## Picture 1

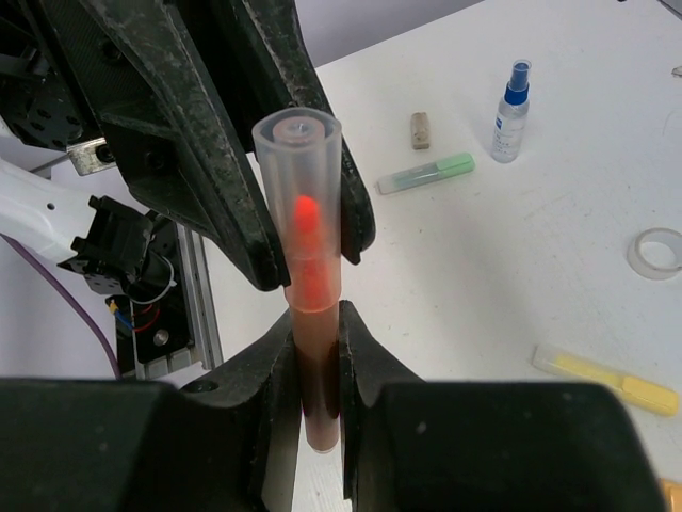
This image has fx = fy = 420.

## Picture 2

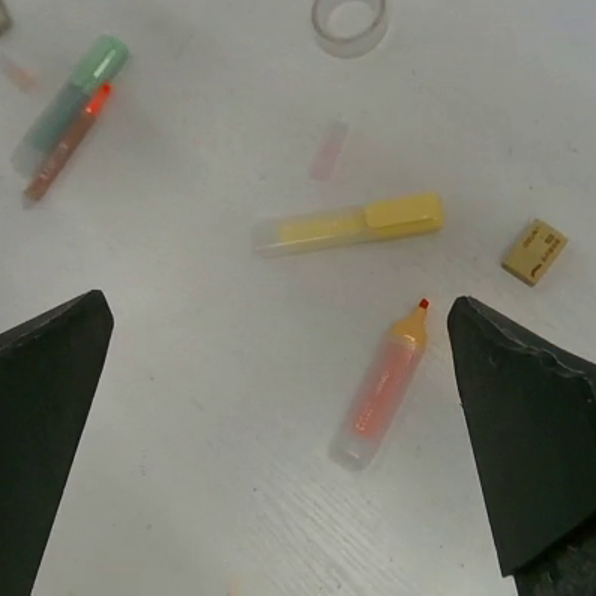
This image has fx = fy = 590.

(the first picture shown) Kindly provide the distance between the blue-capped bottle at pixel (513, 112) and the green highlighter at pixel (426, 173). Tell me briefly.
approx 117 mm
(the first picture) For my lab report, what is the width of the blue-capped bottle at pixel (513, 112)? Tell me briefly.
The blue-capped bottle at pixel (513, 112): about 30 mm.
